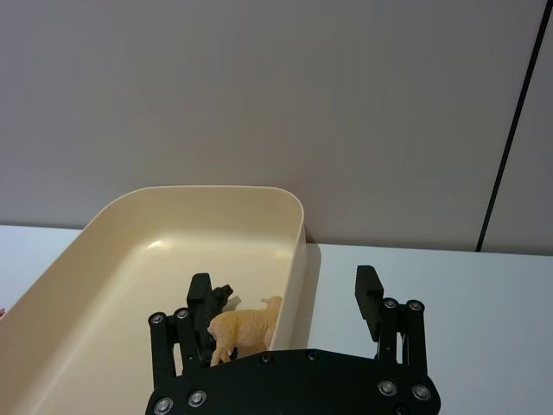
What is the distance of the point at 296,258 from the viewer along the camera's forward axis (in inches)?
11.97

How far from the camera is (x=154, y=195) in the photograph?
0.415 metres

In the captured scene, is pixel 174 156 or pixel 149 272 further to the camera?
pixel 149 272

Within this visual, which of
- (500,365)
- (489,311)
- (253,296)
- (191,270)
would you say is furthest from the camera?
(191,270)

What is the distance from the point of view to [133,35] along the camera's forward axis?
11.03 inches

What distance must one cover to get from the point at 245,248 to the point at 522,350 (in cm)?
28.5

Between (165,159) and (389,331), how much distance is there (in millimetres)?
309

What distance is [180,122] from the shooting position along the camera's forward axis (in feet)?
1.099

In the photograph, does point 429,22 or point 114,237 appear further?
point 114,237

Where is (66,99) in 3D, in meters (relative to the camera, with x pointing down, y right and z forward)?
(-0.111, -0.215, 0.347)

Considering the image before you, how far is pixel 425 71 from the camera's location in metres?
0.246

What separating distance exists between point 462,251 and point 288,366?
1.046ft

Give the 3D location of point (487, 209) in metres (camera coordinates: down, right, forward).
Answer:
(0.001, 0.201, 0.319)

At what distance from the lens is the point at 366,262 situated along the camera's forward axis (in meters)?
0.374

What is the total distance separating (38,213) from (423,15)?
1.855 ft

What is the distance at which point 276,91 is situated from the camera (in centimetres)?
28.7

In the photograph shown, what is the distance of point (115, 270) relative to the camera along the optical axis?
16.26 inches

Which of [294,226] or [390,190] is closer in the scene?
[390,190]

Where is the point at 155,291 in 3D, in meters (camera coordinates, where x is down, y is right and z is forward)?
(0.098, -0.140, 0.395)

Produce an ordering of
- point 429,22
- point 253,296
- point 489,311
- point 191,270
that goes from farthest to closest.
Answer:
point 191,270 → point 253,296 → point 489,311 → point 429,22

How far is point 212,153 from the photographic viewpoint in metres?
0.355

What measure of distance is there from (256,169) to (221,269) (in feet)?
0.418

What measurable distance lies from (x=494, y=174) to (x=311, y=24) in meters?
0.199
